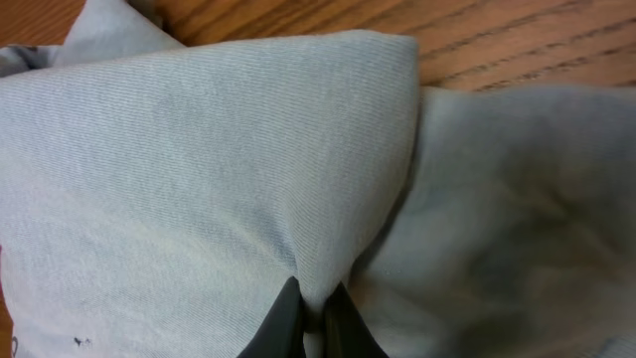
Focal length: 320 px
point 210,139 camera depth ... 4.6 in.
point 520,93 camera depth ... 3.6 in.
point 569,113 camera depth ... 3.4 in.
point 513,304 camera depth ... 3.7 in.
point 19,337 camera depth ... 6.6 in.
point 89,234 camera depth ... 5.5 in.
